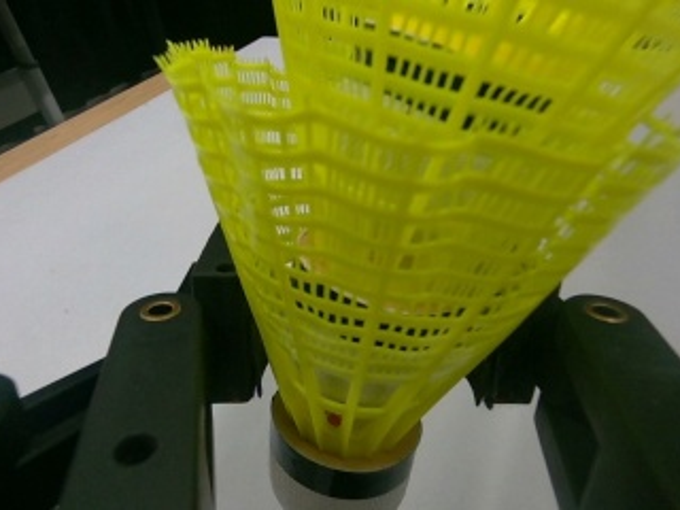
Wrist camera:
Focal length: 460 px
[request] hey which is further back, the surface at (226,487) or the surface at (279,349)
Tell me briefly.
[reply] The surface at (226,487) is more distant.
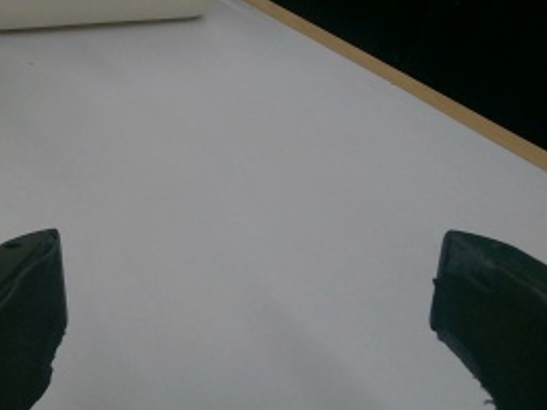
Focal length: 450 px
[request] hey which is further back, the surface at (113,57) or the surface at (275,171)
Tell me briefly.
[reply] The surface at (113,57) is more distant.
